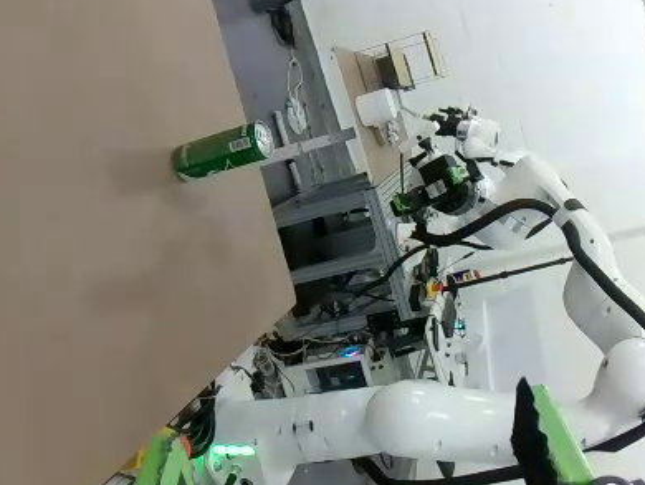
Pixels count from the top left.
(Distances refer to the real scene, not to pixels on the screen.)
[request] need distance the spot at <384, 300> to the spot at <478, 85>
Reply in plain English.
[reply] The distance from the spot at <384, 300> to the spot at <478, 85> is 211 centimeters.
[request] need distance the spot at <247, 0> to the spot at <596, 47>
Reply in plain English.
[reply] The distance from the spot at <247, 0> to the spot at <596, 47> is 241 centimeters.
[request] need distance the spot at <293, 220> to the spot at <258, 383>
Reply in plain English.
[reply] The distance from the spot at <293, 220> to the spot at <258, 383> is 77 centimeters.
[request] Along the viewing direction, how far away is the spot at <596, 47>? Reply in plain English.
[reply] The camera sees the spot at <596, 47> at a depth of 379 centimeters.
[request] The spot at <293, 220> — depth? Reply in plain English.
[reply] The spot at <293, 220> lies at roughly 274 centimeters from the camera.
